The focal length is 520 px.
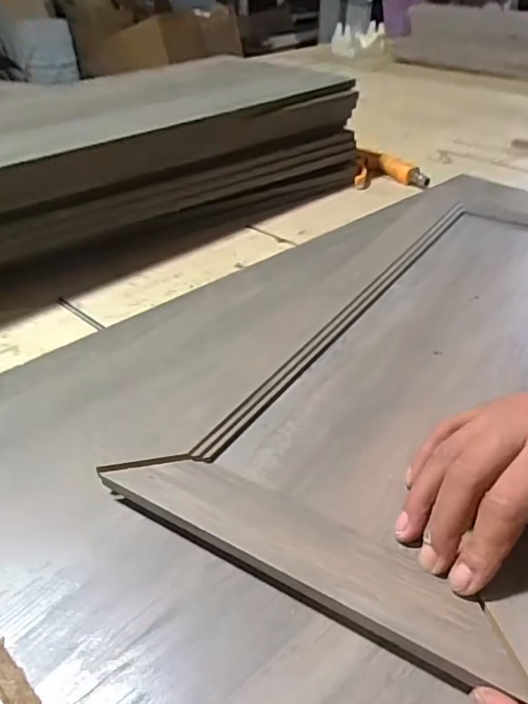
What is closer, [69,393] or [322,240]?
[69,393]

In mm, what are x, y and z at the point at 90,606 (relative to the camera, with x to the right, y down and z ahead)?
(-85, 123, 231)

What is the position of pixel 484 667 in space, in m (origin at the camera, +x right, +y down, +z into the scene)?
(0.090, 0.128, 0.187)

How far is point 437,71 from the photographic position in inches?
53.24

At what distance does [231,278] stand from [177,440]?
0.247 metres

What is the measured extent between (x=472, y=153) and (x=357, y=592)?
31.30 inches

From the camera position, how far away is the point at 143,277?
20.77 inches

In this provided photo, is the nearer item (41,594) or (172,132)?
(41,594)

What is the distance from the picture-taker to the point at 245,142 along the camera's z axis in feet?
2.079

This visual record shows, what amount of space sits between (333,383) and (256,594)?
170mm

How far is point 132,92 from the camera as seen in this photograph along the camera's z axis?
66.0cm

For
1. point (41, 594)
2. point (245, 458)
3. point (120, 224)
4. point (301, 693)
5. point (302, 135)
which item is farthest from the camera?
point (302, 135)

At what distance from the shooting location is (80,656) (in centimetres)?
20.8

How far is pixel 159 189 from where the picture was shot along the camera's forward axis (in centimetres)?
57.4

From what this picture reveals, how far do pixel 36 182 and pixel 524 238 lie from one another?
0.457 meters

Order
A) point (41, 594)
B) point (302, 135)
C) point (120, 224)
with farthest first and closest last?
point (302, 135) > point (120, 224) > point (41, 594)

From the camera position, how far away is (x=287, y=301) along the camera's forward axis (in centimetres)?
47.3

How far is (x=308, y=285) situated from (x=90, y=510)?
29.0 cm

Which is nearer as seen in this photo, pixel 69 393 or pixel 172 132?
pixel 69 393

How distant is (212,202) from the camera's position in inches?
24.47

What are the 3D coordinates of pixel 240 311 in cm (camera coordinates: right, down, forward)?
(-2.0, -2.7, 46.1)

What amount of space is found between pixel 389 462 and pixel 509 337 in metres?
0.179

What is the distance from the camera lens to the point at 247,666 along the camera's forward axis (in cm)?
20.4
